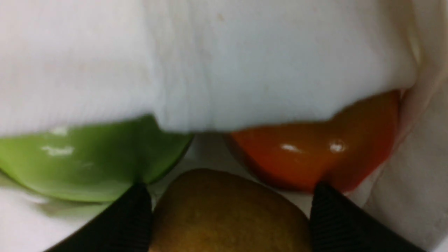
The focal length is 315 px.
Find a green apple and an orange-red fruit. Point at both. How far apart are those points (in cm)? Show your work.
Green apple: at (87, 164), depth ≈ 10.3 cm
Orange-red fruit: at (314, 150), depth ≈ 10.7 cm
Gap across the image ≈ 7.5 cm
Depth gap = 10.7 − 10.3 = 0.4 cm
Straight-line distance = √(gap across the image² + depth gap²) = √(7.5² + 0.4²) = 7.5 cm
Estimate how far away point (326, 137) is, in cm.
10.7
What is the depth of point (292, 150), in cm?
10.7
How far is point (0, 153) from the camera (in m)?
0.100
